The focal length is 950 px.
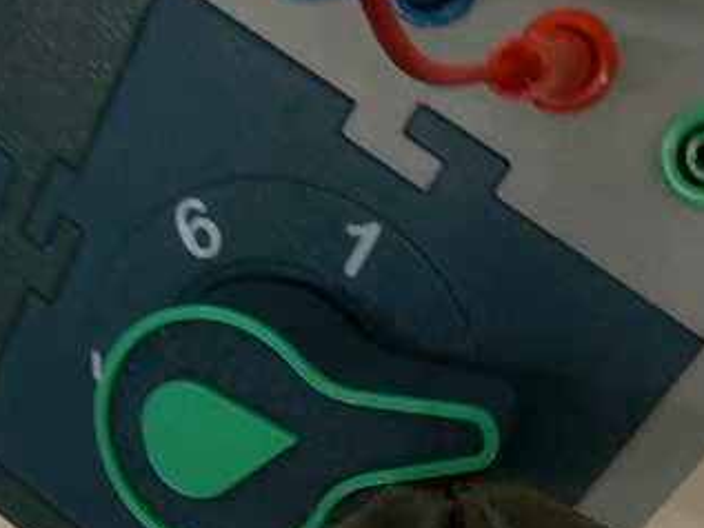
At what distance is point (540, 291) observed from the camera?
0.140 m

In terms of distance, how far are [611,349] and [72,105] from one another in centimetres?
9.7

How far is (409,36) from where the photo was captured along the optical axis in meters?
0.139

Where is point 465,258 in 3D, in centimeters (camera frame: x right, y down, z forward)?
(1.7, -0.1, 14.3)

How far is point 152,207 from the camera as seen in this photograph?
0.529ft

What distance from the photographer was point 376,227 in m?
0.147

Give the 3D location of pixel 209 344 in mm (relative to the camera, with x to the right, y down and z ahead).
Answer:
(-21, 12, 140)

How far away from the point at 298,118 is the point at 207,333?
0.119 ft

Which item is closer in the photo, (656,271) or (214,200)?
(656,271)

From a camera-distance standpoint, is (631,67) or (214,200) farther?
(214,200)

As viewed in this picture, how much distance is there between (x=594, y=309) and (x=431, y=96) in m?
0.039

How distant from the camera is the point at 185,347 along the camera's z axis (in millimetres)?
141

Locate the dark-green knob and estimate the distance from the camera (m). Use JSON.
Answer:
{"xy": [287, 438], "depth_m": 0.135}

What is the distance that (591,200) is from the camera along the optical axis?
134mm

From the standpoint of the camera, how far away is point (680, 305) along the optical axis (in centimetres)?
13.2

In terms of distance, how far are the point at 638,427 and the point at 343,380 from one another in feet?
0.147

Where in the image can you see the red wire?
(376, 5)

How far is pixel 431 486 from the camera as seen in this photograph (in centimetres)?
12.6

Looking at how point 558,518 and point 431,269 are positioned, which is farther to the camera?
point 431,269
